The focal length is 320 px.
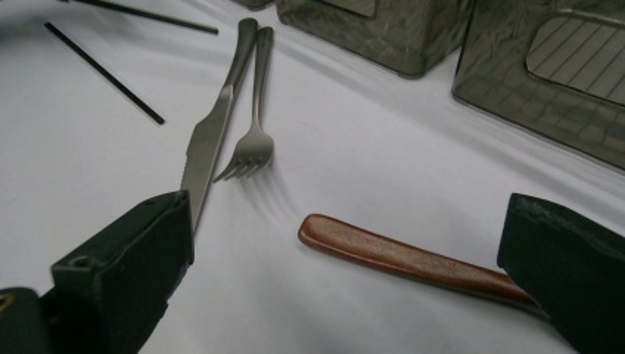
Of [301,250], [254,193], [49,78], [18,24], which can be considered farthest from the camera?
[18,24]

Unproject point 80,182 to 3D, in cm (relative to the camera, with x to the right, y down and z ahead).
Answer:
(-13.7, 0.3, 18.8)

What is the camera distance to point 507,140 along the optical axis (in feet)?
0.557

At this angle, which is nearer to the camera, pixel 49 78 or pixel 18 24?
pixel 49 78

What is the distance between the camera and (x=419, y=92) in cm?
20.2

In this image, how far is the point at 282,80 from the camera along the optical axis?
22.9 cm

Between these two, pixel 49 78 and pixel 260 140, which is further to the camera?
pixel 49 78

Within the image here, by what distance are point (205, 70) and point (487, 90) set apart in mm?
197

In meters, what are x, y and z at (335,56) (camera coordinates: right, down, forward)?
(0.018, -0.090, 0.239)

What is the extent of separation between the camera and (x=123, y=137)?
0.685 ft

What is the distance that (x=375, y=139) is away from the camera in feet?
0.596

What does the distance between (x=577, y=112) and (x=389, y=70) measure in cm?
10.9

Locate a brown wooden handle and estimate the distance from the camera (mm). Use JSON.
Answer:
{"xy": [401, 258], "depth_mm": 131}

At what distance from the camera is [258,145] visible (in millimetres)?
187

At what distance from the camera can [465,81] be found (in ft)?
0.604

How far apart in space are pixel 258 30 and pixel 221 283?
22.6cm

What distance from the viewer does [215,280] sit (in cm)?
13.9

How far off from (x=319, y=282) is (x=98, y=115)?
0.203 m
